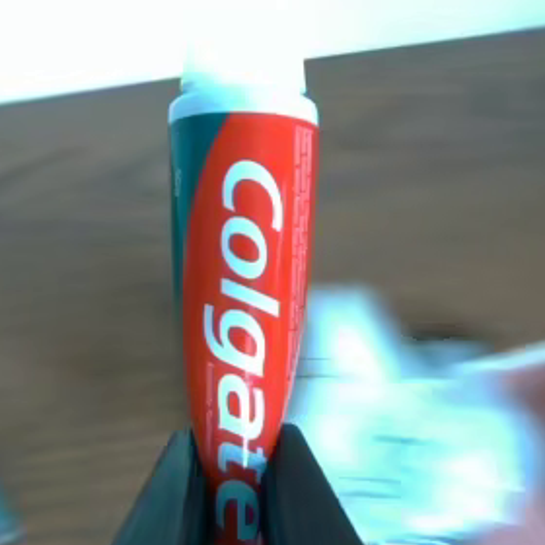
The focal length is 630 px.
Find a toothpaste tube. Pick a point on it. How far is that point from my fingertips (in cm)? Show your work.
Where the fingertips would meet: pixel (212, 461), depth ≈ 9.5 cm
Toothpaste tube: pixel (242, 109), depth ≈ 8.1 cm
Ahead = object depth − fingertip depth = 8.1 − 9.5 = -1.4 cm
Right of the fingertips ≈ 0.4 cm
Down from the fingertips ≈ -5.0 cm
Distance = √(ahead² + right² + down²) = √((-1.4)² + 0.4² + (-5.0)²) = 5.2 cm
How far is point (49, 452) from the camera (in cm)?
36.0
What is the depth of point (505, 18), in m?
0.61
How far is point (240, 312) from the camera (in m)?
0.08
